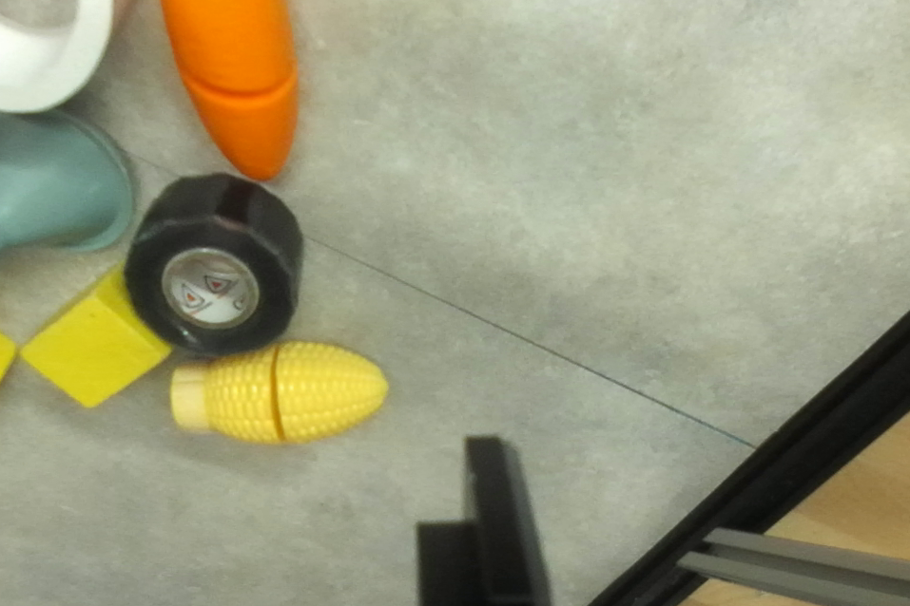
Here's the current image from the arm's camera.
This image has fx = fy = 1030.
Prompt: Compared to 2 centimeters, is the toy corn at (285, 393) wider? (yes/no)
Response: Yes.

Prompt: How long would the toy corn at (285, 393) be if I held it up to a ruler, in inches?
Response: 3.1 inches.

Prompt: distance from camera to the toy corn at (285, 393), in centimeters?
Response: 36.2 centimeters.

